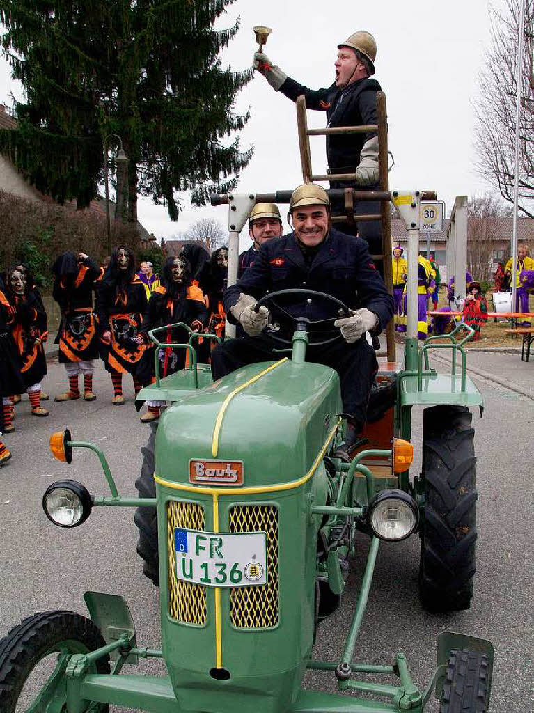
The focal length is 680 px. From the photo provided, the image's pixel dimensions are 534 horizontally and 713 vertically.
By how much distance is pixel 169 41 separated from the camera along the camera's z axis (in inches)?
915

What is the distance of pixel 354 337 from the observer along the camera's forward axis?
3049mm

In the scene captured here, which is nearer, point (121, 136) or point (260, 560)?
point (260, 560)

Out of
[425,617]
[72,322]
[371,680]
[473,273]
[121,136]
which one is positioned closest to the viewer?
[371,680]

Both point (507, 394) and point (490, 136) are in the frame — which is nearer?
point (507, 394)

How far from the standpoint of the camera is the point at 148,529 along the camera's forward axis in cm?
309

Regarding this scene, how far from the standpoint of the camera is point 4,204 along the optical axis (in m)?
15.6

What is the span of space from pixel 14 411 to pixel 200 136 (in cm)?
1738

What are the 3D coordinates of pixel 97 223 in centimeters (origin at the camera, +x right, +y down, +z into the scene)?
(-506, -399, 2020)

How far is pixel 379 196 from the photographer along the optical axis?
4.15 metres

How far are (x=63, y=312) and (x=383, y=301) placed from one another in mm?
6997

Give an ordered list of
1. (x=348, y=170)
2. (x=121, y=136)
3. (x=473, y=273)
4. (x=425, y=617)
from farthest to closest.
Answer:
(x=473, y=273), (x=121, y=136), (x=348, y=170), (x=425, y=617)

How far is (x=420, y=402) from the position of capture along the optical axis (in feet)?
11.2

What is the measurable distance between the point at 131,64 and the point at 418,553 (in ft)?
72.9

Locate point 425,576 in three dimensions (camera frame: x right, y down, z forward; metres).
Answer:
(0.75, 1.05, 3.22)

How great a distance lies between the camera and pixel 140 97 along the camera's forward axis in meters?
23.9

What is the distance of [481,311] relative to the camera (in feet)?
47.8

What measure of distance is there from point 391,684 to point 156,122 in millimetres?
22720

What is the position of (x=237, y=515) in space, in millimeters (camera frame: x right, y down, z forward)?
(-84, 447, 1898)

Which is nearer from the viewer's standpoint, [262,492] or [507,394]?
[262,492]

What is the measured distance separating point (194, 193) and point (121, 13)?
663cm

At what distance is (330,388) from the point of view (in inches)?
104

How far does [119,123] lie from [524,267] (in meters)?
13.8
